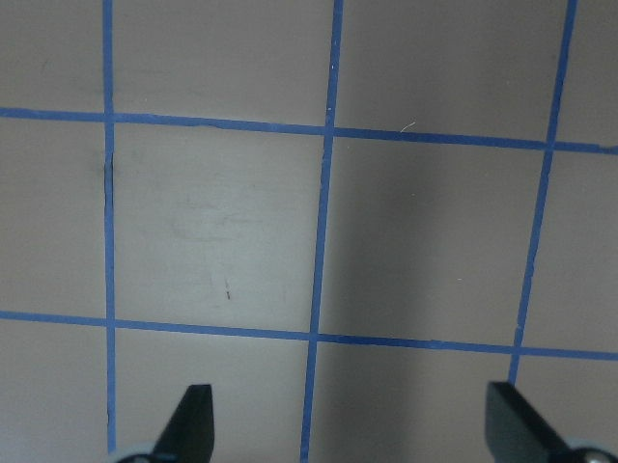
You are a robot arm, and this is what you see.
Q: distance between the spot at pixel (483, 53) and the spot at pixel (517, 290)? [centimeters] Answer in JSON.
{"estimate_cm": 26.7}
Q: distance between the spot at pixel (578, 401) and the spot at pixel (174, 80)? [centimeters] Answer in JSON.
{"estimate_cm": 60.1}
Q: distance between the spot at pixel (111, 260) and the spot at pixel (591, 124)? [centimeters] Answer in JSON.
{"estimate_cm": 55.6}
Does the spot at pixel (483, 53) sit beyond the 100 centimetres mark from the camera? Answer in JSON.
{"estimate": false}
